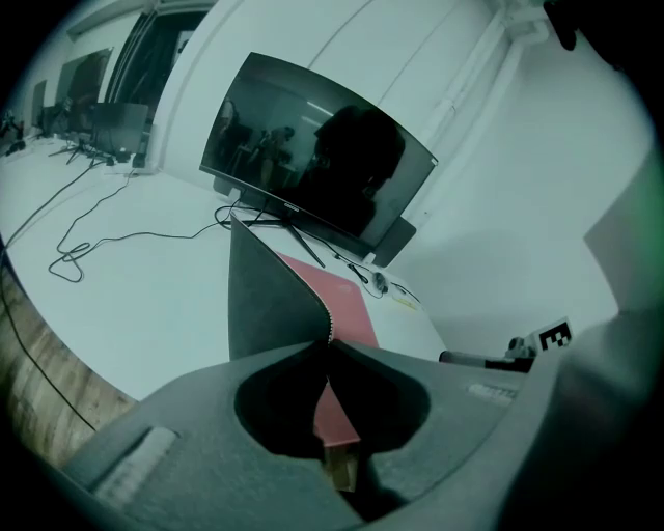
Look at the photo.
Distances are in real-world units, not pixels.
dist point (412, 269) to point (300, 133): 839 millimetres
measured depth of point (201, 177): 462 millimetres
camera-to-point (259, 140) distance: 331 millimetres
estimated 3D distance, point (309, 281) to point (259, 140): 401 millimetres
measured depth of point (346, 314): 374 millimetres
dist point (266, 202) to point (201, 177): 329 millimetres
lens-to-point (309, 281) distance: 402 millimetres
